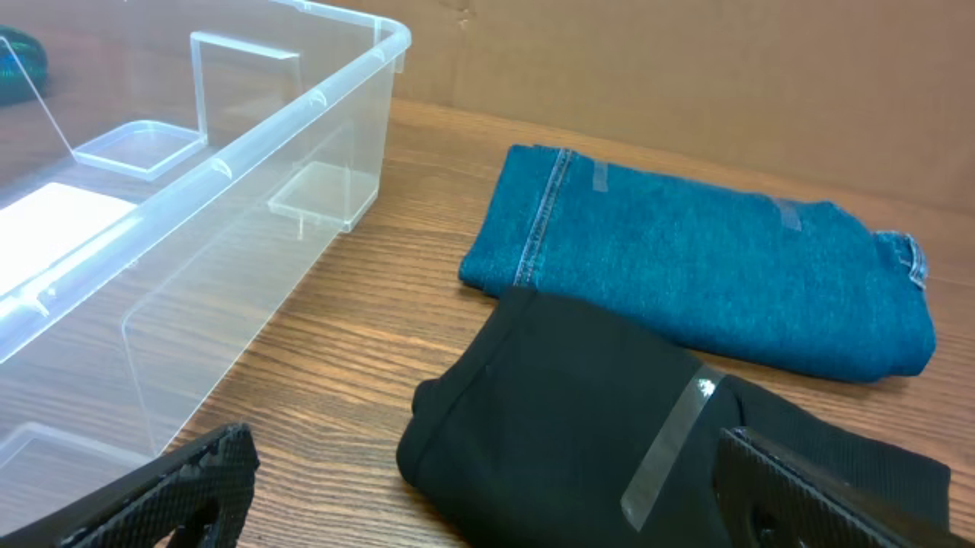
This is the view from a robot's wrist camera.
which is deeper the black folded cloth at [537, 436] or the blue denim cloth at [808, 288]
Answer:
The blue denim cloth is further away.
